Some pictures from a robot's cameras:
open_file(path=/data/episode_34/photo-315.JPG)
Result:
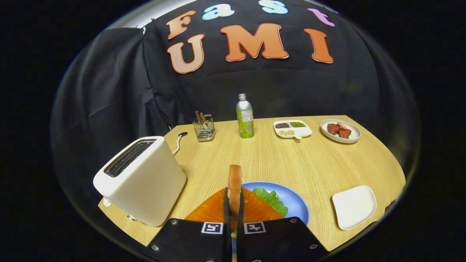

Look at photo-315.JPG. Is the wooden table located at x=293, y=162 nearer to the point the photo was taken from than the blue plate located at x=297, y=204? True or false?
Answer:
False.
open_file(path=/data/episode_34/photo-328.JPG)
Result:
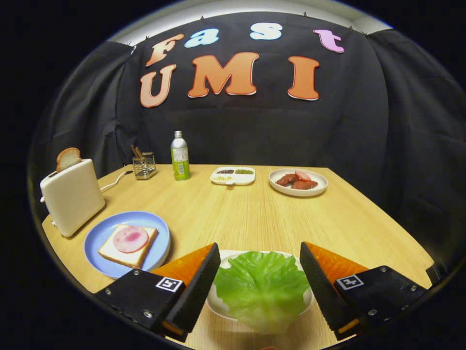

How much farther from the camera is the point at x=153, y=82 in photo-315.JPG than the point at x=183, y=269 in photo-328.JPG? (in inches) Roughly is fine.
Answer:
28
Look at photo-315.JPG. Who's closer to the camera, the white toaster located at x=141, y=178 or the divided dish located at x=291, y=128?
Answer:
white toaster
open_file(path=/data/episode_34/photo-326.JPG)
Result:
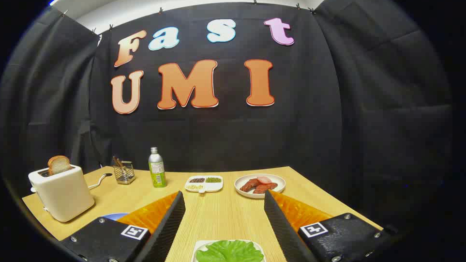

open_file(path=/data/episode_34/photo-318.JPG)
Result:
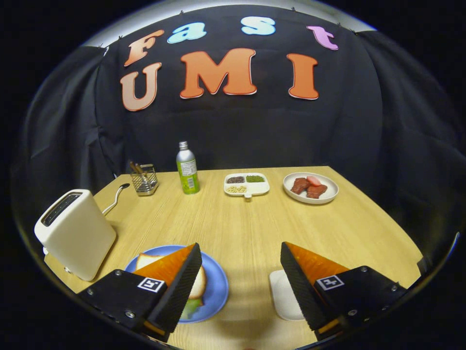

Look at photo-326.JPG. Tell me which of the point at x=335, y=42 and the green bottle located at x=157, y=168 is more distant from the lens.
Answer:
point at x=335, y=42
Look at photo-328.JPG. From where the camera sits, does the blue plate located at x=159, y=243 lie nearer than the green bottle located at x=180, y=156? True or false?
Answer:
True.
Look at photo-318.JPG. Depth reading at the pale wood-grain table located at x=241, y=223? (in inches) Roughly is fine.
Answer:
16
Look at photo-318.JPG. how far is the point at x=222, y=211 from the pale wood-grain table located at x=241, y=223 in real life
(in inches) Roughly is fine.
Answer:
3
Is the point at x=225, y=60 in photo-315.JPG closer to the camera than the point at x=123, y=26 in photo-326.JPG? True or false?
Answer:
True.
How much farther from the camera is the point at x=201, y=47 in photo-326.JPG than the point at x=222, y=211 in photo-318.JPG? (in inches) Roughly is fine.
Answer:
14
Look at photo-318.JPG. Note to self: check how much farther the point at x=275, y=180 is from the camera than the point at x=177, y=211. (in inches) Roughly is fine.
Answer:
7
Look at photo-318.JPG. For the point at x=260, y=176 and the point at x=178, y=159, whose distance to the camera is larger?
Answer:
point at x=260, y=176
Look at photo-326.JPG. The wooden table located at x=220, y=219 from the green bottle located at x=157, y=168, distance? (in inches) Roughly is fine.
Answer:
14
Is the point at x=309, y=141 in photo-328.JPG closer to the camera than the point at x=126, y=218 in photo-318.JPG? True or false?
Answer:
False.
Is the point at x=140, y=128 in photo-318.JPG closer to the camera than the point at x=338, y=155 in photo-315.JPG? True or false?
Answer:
False.
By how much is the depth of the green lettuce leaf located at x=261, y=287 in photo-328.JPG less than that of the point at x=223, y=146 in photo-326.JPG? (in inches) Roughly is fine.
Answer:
28
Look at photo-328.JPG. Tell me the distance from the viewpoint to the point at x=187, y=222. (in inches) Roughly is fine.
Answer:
13
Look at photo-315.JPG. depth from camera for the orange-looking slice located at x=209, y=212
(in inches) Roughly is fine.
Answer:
3
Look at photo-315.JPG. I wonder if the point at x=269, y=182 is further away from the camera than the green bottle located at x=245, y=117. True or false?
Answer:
False.
